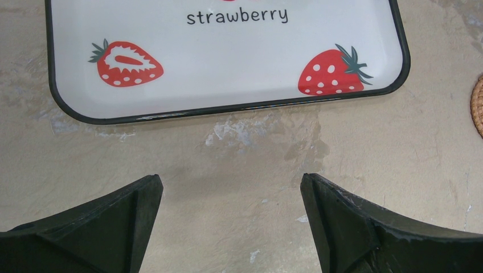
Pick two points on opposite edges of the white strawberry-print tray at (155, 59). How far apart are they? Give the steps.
Real size ≈ 35.2 cm
Edge pixels: (49, 62), (409, 62)
Apparent size = 409 - 49 = 360 px
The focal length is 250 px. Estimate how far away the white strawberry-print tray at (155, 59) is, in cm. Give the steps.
Depth = focal length * real size / apparent size = 250 * 35.2 / 360 = 24.4 cm
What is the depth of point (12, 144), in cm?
21.4
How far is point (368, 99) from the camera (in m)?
0.268
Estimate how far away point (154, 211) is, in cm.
13.9
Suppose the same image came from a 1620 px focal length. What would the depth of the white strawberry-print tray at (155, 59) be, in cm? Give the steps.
Depth = focal length * real size / apparent size = 1620 * 35.2 / 360 = 158.4 cm
